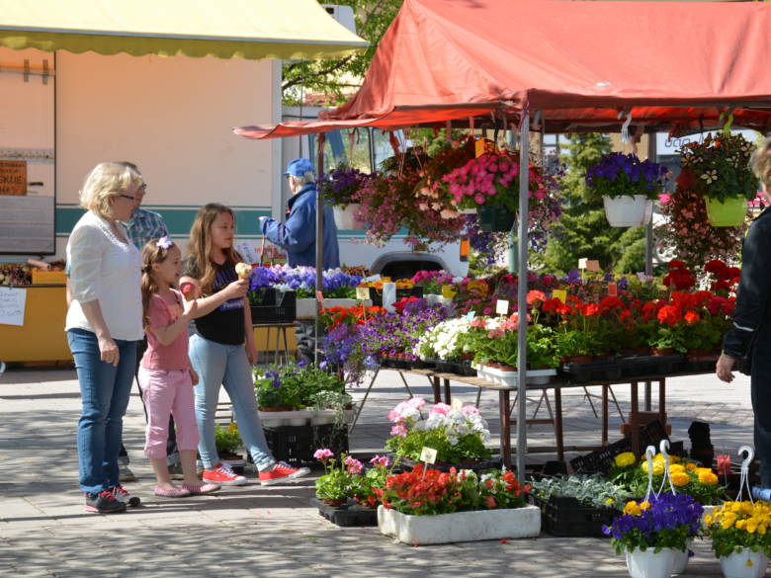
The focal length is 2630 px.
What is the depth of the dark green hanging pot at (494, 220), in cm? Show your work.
Edges: (478, 218), (515, 218)
Physical size ≈ 21.7 cm
Size in pixels = 515 - 478 = 37 px
Depth = focal length × physical size / size in pixels = 2630 × 21.7 / 37 = 1542.5 cm
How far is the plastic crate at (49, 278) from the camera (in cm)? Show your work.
Edges: (31, 276), (66, 278)
Physical size ≈ 34.6 cm
Size in pixels = √((66 - 31)² + (278 - 276)²) = 35 px
Depth = focal length × physical size / size in pixels = 2630 × 34.6 / 35 = 2599.9 cm
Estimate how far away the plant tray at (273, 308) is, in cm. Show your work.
Edges: (250, 306), (296, 306)
Physical size ≈ 33.0 cm
Size in pixels = 296 - 250 = 46 px
Depth = focal length × physical size / size in pixels = 2630 × 33.0 / 46 = 1886.7 cm
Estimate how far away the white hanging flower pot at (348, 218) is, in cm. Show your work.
Edges: (334, 217), (361, 217)
Physical size ≈ 17.6 cm
Size in pixels = 361 - 334 = 27 px
Depth = focal length × physical size / size in pixels = 2630 × 17.6 / 27 = 1714.4 cm
